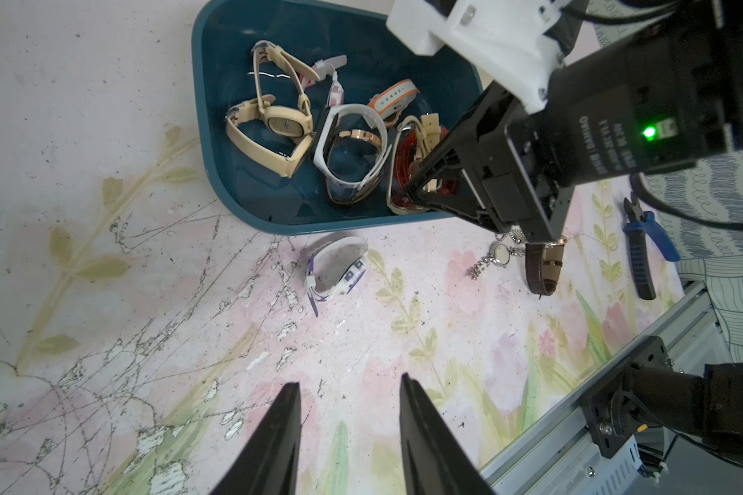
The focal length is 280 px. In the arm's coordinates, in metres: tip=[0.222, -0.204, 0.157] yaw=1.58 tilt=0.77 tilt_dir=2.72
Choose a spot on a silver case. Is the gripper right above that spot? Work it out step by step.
Silver case: pixel (428, 127)
Going straight down, the gripper lands at: (284, 344)
Offset right in the picture ~ 0.108 m
Offset up in the picture ~ 0.172 m
Picture right, in the arm's axes = (cos(yaw), sin(yaw)) = (cos(1.58), sin(1.58)) = (-0.009, 1.000)
Picture up, in the arm's axes = (-sin(yaw), cos(yaw)) = (-1.000, -0.009)
Move = offset right * picture right + offset up * picture up = 0.108 * (-0.009, 1.000) + 0.172 * (-1.000, -0.009) = (-0.173, 0.106) m
New position = tip + move = (0.222, -0.204) + (-0.173, 0.106) = (0.049, -0.098) m
Length of the move = sqrt((-0.173)**2 + 0.106**2) = 0.203 m
Lined up (within 0.02 m)? 0.203 >= 0.02, so no
